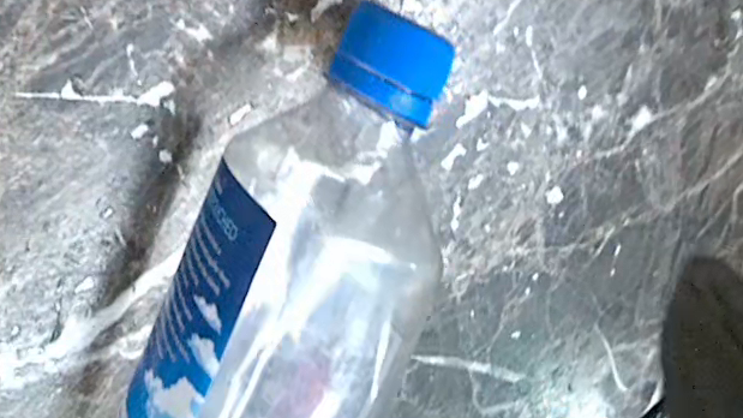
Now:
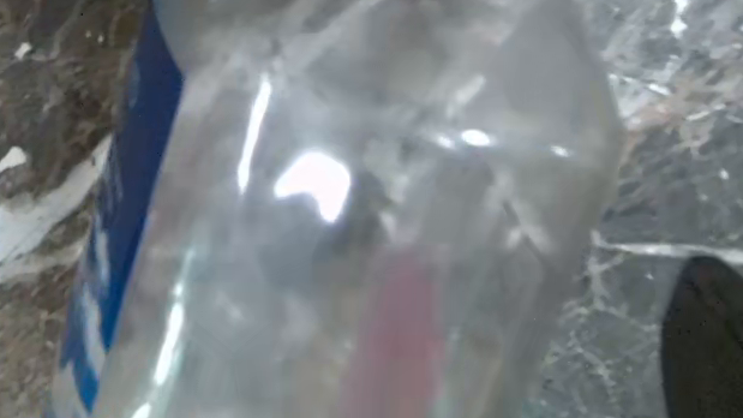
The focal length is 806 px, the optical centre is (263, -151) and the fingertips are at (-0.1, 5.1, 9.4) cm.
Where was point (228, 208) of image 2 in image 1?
[285, 286]
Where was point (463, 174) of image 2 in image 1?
[380, 278]
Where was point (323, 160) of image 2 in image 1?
[319, 265]
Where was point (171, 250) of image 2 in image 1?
[260, 300]
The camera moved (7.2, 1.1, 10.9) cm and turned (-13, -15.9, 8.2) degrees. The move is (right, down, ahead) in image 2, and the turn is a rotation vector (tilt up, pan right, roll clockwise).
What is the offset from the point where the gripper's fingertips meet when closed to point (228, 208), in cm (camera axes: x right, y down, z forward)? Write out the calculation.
Same point in image 1: (285, 286)
Lens distortion: small
Corrected for the turn = (285, 286) rotated by (13, 15.9, -8.2) degrees = (553, 66)
Parallax in x = 553 − 228 = 325 px
Pixels from centre = 553 − 263 = 290 px
Depth = (focal length × move right − pixels from centre × move ahead) ÷ parallax = (806 × 7.2 − 290 × 10.9) ÷ 325 = (5803.2 − 3161) ÷ 325 = 2642.2 ÷ 325 = 8.1 cm
Right of the camera ≈ -0.3 cm
Down from the camera ≈ 3.4 cm
Offset = (right, down, depth) − fingertips = (-0.3, 3.4, 8.1) − (-0.1, 5.1, 9.4) = (-0.2, -1.7, -1.3) cm
Would closing now pinch that exact spot? no
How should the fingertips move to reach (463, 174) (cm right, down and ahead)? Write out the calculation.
Same point in image 1: (380, 278)
Lens distortion: small
Corrected for the turn = (380, 278) rotated by (13, 15.9, -8.2) degrees = (652, 55)
Parallax in x = 652 − 463 = 189 px
Pixels from centre = 652 − 263 = 389 px
Depth = (focal length × move right − pixels from centre × move ahead) ÷ parallax = (806 × 7.2 − 389 × 10.9) ÷ 189 = (5803.2 − 4240.1) ÷ 189 = 1563.1 ÷ 189 = 8.3 cm
Right of the camera ≈ 2.1 cm
Down from the camera ≈ 3.1 cm
Offset = (right, down, depth) − fingertips = (2.1, 3.1, 8.3) − (-0.1, 5.1, 9.4) = (2.2, -2.0, -1.1) cm
Would closing now pinch that exact spot? no
